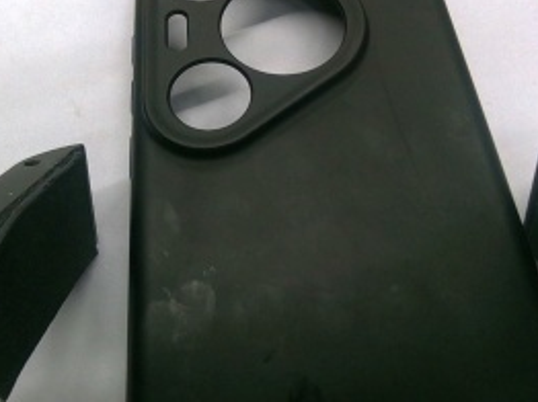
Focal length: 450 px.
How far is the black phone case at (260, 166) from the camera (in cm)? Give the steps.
Physical size ≈ 7.5 cm
Edge pixels: (132, 166), (500, 166)
Size in pixels = 500 − 132 = 368 px
Distance = focal length × physical size ÷ size in pixels = 450 × 7.5 ÷ 368 = 9.2 cm
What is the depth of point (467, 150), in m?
0.091
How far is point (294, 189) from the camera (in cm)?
8.8
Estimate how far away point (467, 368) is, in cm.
7.4
